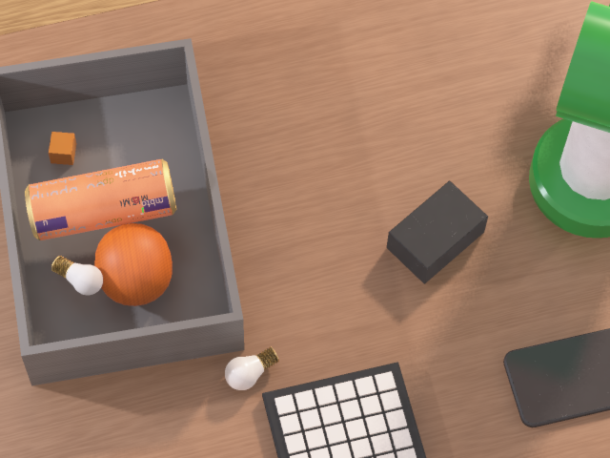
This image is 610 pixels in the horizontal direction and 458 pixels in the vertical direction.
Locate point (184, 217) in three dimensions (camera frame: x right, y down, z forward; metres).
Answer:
(-0.117, -0.012, 1.695)

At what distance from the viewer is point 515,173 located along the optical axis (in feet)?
5.662

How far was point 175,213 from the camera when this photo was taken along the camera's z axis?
1.697 metres

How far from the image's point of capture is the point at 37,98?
5.679ft

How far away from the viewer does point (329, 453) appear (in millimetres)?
1582

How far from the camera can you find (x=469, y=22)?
1801mm

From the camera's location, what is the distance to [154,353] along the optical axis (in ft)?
5.267

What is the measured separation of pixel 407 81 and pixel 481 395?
34.2 centimetres

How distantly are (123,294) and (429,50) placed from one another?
42.2cm

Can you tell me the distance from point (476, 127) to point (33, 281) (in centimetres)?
46.2

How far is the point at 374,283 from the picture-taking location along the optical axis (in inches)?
65.80

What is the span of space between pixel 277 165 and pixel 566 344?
0.333m

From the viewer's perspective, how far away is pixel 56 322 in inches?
64.77

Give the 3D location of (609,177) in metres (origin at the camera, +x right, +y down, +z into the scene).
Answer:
(0.285, -0.048, 1.635)

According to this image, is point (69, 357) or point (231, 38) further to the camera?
point (231, 38)

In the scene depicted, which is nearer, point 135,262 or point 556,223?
point 135,262
